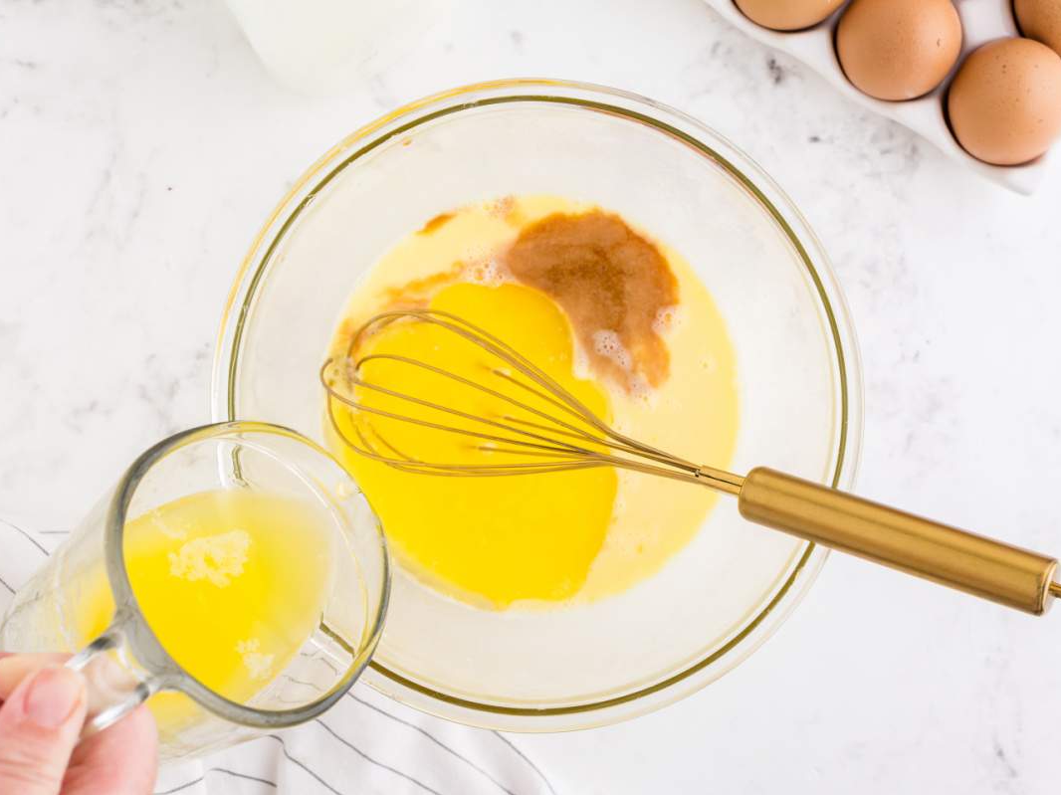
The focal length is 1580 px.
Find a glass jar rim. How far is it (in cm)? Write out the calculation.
Position in the image: (149, 640)
Edges: (132, 463), (310, 718)
Size in pixels = √((310 - 132)² + (718 - 463)²) = 311 px
Real size ≈ 8.7 cm
Depth = focal length × real size / size in pixels = 1580 × 8.7 / 311 = 44.2 cm
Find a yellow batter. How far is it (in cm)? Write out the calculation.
Position in the image: (624, 393)
Edges: (491, 203), (591, 597)
Size in pixels = √((591 - 491)² + (597 - 203)²) = 406 px
Real size ≈ 14.9 cm
Depth = focal length × real size / size in pixels = 1580 × 14.9 / 406 = 58.0 cm
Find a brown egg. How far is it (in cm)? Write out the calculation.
Position in the image: (1009, 100)
Edges: (967, 150), (1052, 50)
Size in pixels = √((1052 - 967)² + (150 - 50)²) = 131 px
Real size ≈ 4.8 cm
Depth = focal length × real size / size in pixels = 1580 × 4.8 / 131 = 57.9 cm
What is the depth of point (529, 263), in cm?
58.2
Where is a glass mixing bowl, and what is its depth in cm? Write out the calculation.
Position in the image: (747, 299)
Edges: (442, 95), (700, 687)
Size in pixels = √((700 - 442)² + (687 - 95)²) = 646 px
Real size ≈ 23.6 cm
Depth = focal length × real size / size in pixels = 1580 × 23.6 / 646 = 57.7 cm
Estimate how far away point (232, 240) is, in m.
0.60
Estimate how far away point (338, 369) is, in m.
0.59
